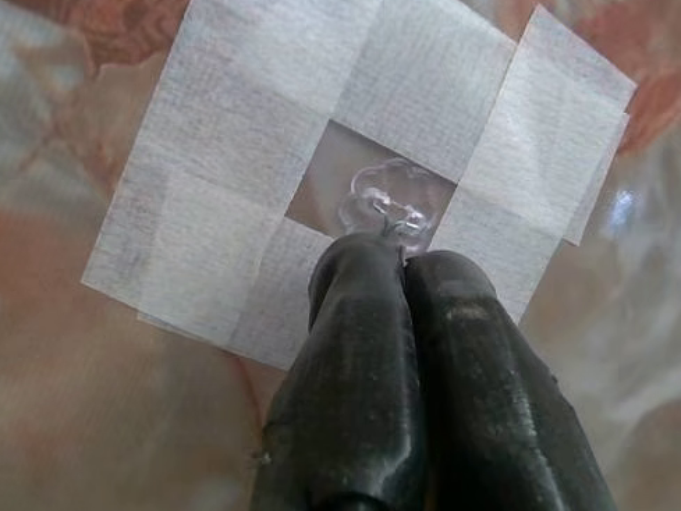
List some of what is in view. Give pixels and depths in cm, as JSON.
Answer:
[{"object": "hook", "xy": [386, 203], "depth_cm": 12.9}]

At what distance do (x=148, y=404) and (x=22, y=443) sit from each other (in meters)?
0.027

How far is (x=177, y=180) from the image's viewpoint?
11.5cm

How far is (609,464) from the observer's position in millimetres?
185

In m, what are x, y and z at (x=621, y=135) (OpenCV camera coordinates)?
(0.072, -0.031, 0.142)

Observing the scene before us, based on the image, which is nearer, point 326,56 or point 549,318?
point 326,56

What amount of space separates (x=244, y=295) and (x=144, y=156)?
0.120 ft

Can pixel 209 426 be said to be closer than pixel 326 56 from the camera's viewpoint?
No

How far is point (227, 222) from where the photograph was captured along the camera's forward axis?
0.395 feet

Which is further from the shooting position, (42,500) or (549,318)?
(549,318)

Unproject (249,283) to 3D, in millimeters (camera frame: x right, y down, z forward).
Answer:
(-20, 6, 126)

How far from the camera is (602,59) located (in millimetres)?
134

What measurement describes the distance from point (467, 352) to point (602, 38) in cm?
10.4

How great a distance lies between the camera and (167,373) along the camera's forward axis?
128 millimetres

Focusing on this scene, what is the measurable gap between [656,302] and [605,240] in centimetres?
3.2

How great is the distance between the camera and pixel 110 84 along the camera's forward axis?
0.107 m

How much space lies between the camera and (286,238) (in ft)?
0.410

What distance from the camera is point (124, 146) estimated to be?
111 mm
